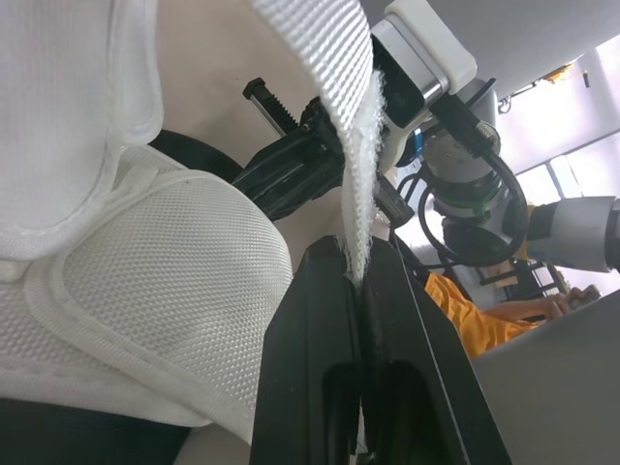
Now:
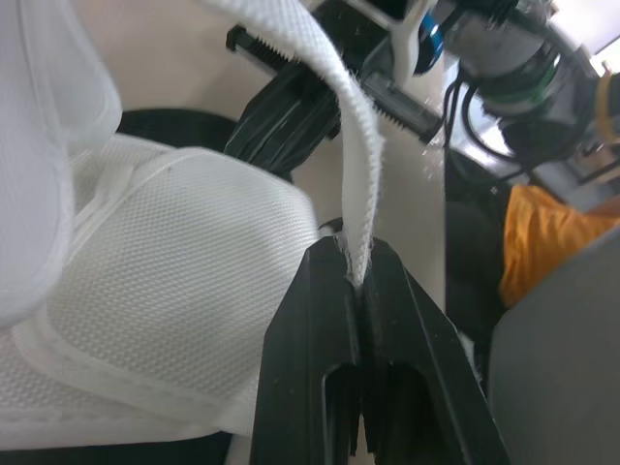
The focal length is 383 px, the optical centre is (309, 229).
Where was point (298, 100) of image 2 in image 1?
[301, 163]
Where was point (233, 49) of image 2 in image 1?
[248, 98]
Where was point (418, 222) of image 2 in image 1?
hidden
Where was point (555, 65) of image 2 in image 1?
[497, 188]
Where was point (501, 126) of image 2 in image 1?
[444, 223]
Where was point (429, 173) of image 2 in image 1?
hidden
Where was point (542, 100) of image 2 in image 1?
[482, 212]
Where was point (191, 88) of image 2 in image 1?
[198, 119]
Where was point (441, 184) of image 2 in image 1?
hidden
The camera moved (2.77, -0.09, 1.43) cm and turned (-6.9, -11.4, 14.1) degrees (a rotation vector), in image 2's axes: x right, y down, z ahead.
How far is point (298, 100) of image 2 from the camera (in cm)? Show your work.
In image 1: (301, 163)
Lens distortion: small
Corrected for the turn = (301, 163) rotated by (6.9, 11.4, -14.1) degrees = (356, 108)
Parallax in x = 356 − 298 = 58 px
Pixels from centre = 356 − 309 = 47 px
Depth = (focal length × move right − pixels from centre × move ahead) ÷ parallax = (383 × 2.77 − 47 × 1.43) ÷ 58 = (1060.91 − 67.21) ÷ 58 = 993.7 ÷ 58 = 17.1 cm
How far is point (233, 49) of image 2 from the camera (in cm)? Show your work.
In image 1: (248, 98)
Lens distortion: small
Corrected for the turn = (248, 98) rotated by (6.9, 11.4, -14.1) degrees = (286, 58)
Parallax in x = 286 − 233 = 53 px
Pixels from centre = 286 − 309 = -23 px
Depth = (focal length × move right − pixels from centre × move ahead) ÷ parallax = (383 × 2.77 − (-23) × 1.43) ÷ 53 = (1060.91 − (-32.89)) ÷ 53 = 1093.8 ÷ 53 = 20.6 cm
